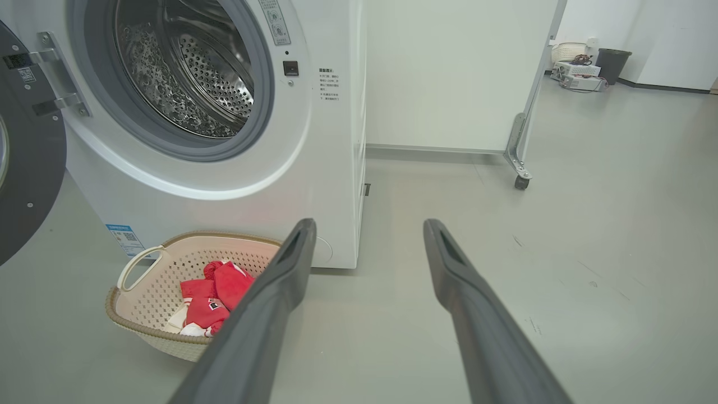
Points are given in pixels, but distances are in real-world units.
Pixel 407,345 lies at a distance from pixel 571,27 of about 325.0 cm.
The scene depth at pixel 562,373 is 46.4 cm.
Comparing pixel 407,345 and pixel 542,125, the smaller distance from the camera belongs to pixel 407,345.
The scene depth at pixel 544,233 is 77.6 cm.
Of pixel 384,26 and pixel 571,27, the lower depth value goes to pixel 384,26.
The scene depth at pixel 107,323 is 54.0 cm.
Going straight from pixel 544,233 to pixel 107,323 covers 108.0 cm.
